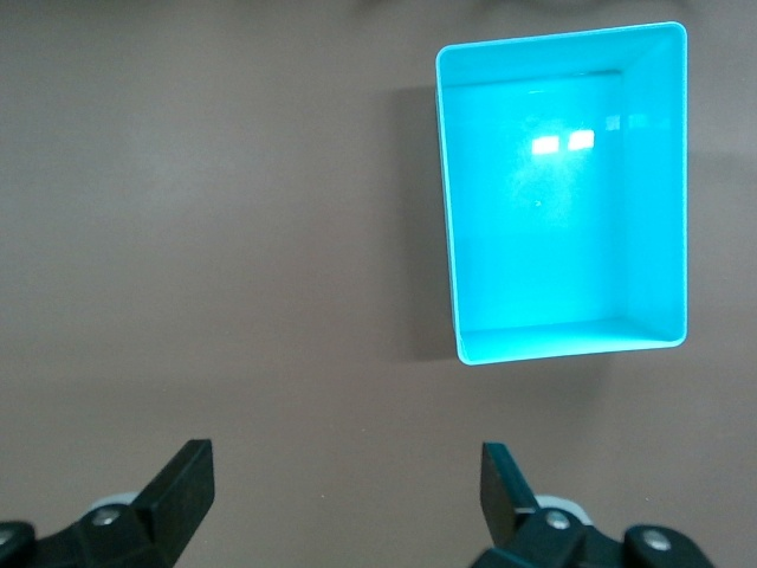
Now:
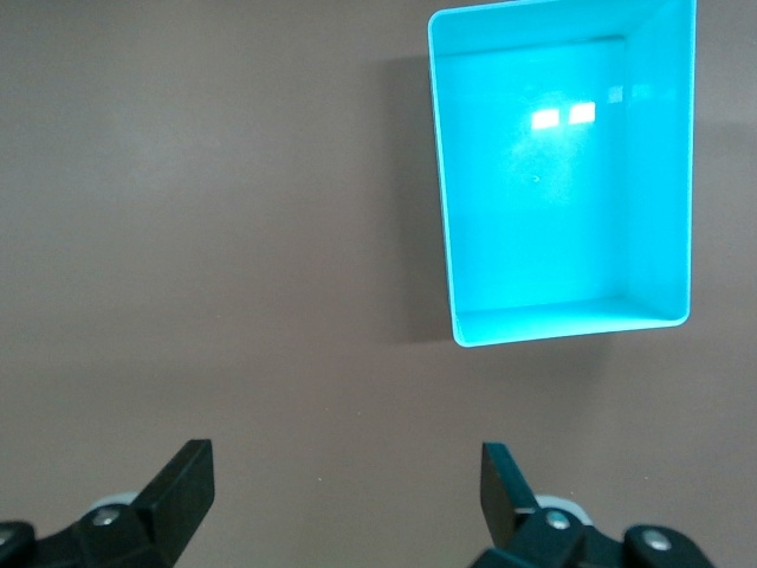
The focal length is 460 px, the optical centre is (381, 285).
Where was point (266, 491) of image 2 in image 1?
[270, 507]
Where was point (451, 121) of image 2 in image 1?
[456, 147]
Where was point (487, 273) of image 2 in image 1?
[490, 294]
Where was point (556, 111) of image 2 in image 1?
[556, 139]
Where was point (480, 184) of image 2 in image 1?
[484, 207]
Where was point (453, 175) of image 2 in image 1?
[458, 199]
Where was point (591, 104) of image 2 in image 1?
[590, 133]
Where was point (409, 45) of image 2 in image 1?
[418, 76]
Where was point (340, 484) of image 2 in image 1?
[343, 501]
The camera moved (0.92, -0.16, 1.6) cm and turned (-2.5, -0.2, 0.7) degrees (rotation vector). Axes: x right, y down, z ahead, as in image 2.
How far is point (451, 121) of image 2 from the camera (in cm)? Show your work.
Same point in image 1: (456, 147)
Lens distortion: small
Without the rotation = (456, 147) rotated by (2.5, 0.2, -0.7) degrees = (457, 124)
Parallax in x = 457 - 451 = 6 px, too small to triangulate
Depth by eye ≈ 52.6 cm
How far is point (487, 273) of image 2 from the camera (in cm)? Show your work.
Same point in image 1: (490, 294)
Lens distortion: small
Without the rotation = (490, 294) rotated by (2.5, 0.2, -0.7) degrees = (492, 273)
Parallax in x = 492 - 487 = 5 px, too small to triangulate
Depth by eye ≈ 55.8 cm
